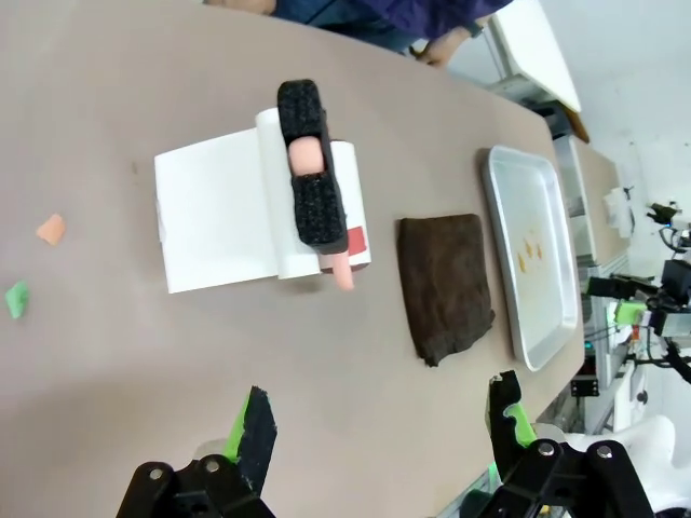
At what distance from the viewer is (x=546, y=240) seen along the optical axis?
708mm

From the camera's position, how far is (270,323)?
0.31m

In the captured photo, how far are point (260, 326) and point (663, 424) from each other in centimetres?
92.8

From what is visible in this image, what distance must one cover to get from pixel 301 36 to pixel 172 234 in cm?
25.8

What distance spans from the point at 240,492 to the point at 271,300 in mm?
238

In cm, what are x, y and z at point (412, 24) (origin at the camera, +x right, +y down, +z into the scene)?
(9.4, -33.1, 46.3)

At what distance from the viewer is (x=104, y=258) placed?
0.23 meters

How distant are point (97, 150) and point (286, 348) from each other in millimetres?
216

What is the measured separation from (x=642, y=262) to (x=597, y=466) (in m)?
3.69

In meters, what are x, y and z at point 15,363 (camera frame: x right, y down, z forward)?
(-0.213, 0.063, 0.183)

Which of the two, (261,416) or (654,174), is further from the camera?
(654,174)

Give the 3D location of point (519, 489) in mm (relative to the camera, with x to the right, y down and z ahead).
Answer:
(42, 54, 77)

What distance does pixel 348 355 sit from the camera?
360 millimetres

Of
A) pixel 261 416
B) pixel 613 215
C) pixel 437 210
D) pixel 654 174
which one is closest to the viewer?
pixel 261 416

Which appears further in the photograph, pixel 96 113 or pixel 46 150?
pixel 96 113

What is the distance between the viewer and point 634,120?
2619 mm

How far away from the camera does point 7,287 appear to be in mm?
186

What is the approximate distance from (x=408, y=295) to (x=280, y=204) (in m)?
0.23

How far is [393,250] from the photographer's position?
415mm

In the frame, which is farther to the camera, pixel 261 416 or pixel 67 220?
pixel 67 220

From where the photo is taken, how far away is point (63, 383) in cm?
20.4

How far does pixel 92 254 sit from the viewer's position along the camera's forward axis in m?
0.23

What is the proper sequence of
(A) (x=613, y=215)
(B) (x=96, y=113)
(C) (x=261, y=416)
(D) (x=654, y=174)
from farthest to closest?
(D) (x=654, y=174)
(A) (x=613, y=215)
(B) (x=96, y=113)
(C) (x=261, y=416)
